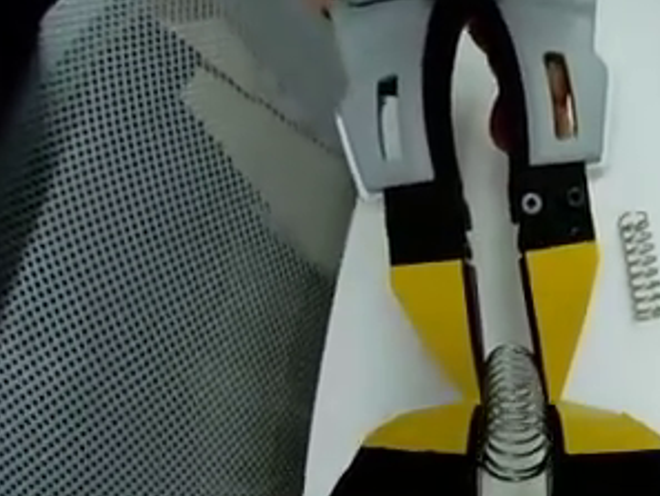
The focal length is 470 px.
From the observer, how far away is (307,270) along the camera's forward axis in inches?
11.23

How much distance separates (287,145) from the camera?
10.85 inches

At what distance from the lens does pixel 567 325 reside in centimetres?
11.5

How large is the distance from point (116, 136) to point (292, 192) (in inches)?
4.58

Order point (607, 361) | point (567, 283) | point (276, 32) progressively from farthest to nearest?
point (276, 32) > point (607, 361) > point (567, 283)

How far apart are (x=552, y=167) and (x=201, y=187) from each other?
0.17 metres

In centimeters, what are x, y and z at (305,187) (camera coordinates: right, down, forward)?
(-1.5, -3.6, 28.7)

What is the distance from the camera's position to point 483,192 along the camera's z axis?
0.775 feet

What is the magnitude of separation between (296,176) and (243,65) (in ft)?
0.24

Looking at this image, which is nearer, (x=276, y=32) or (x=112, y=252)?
(x=112, y=252)

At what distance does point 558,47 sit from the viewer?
0.372 ft

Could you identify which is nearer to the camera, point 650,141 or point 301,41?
point 650,141

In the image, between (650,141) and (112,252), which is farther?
(650,141)

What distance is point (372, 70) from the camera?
132mm

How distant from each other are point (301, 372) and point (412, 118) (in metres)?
0.19

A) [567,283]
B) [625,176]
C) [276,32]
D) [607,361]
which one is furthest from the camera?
[276,32]

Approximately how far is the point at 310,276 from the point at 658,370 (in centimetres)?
19.8

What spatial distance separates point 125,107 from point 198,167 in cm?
4.9

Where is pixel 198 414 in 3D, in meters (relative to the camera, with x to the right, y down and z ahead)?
(-0.070, 0.080, 0.218)

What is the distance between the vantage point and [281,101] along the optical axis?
267 mm

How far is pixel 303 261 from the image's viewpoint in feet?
0.93

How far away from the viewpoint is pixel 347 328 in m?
0.23

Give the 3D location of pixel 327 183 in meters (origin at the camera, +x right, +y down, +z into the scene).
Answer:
(-0.002, -0.041, 0.303)
